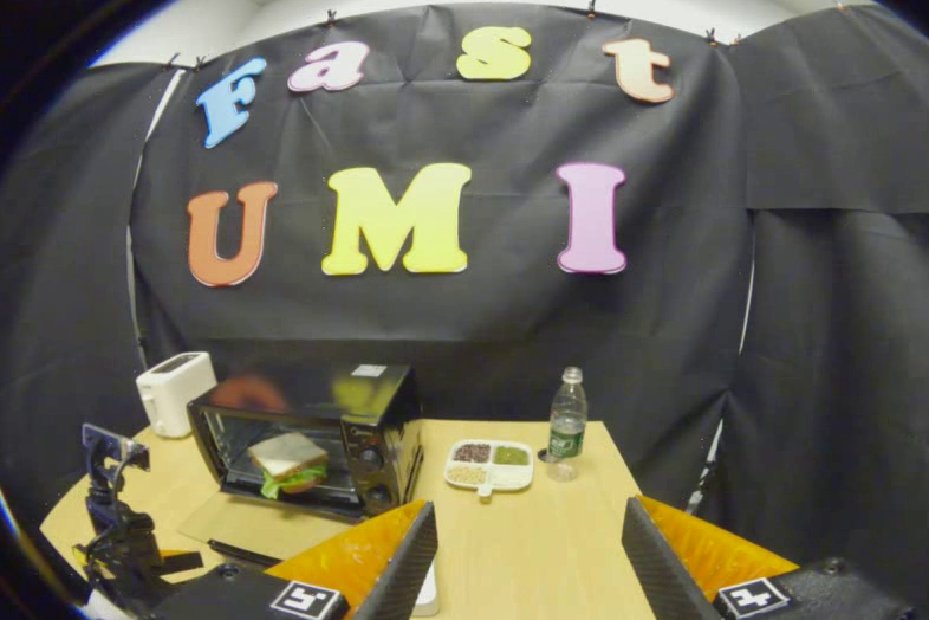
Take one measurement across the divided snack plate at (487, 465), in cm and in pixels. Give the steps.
Actual size ≈ 15.8 cm
Edges: (444, 470), (533, 470)
Size in pixels = 533 - 444 = 89 px
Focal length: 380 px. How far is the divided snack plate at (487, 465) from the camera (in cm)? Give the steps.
Distance = focal length * actual size / size in pixels = 380 * 15.8 / 89 = 67.5 cm
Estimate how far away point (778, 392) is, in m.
0.699
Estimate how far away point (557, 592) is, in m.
0.386
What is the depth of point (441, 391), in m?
0.882
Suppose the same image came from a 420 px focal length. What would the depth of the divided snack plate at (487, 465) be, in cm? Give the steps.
Distance = focal length * actual size / size in pixels = 420 * 15.8 / 89 = 74.6 cm
